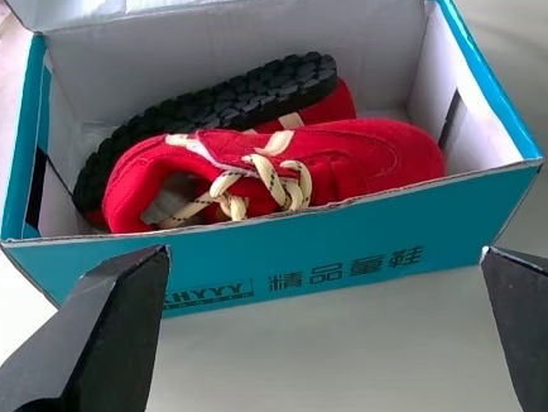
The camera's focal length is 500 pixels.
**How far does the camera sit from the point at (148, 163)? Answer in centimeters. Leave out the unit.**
21.5

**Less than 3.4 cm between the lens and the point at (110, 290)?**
no

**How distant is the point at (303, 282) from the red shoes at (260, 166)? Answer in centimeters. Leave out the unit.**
6.7

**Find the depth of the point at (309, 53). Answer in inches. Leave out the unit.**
10.8

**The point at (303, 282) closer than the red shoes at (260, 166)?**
no

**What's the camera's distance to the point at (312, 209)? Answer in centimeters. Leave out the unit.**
18.8

